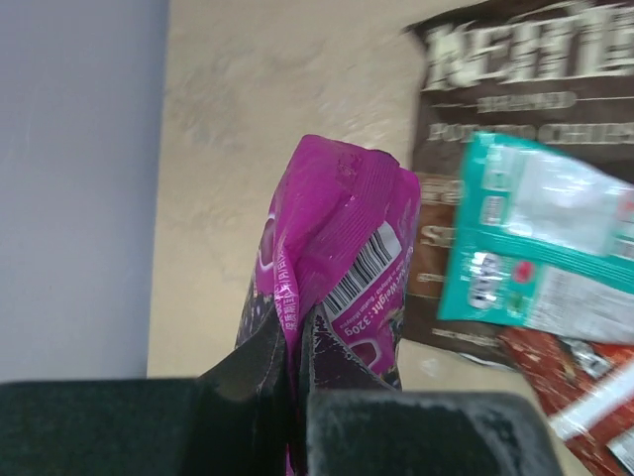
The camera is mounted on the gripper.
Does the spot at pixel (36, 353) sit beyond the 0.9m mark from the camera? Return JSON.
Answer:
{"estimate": false}
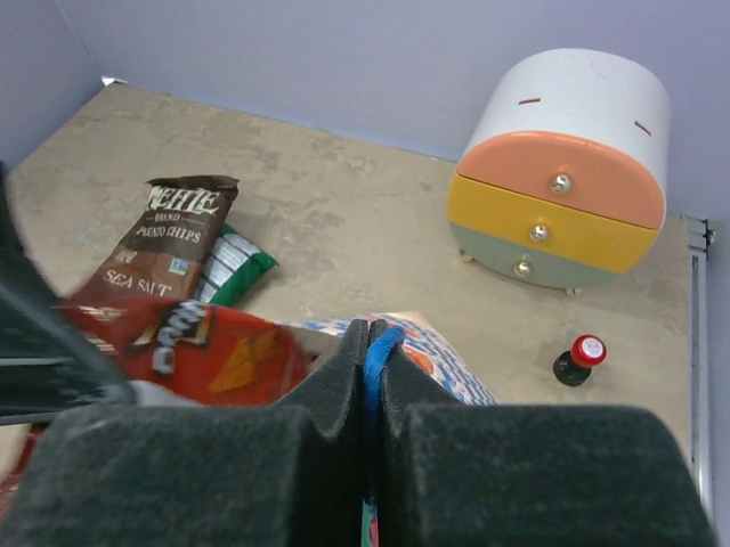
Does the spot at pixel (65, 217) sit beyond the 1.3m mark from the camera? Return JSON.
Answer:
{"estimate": false}
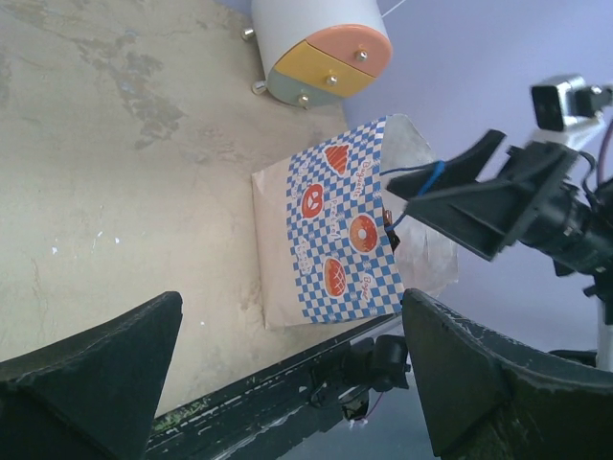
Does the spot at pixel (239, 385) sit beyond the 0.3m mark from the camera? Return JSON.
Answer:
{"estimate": true}
